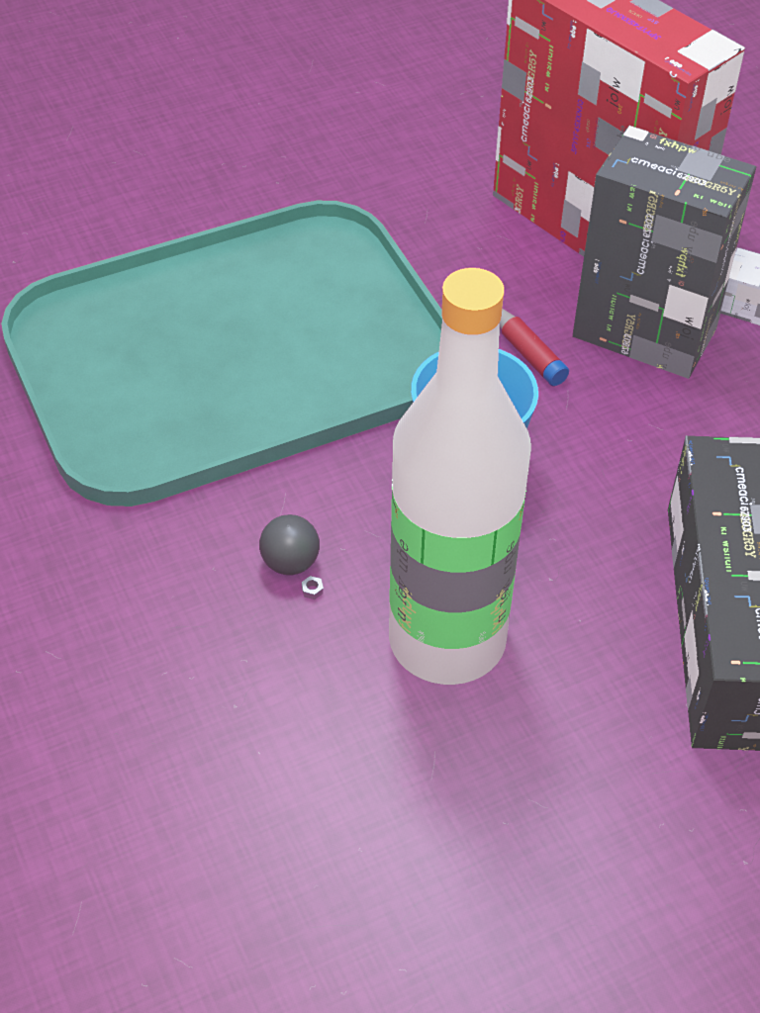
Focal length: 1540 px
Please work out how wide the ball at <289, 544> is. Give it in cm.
Looks like 3.8 cm.

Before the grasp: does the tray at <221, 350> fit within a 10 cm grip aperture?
no

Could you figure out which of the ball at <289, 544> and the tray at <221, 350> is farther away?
The tray, I'd say.

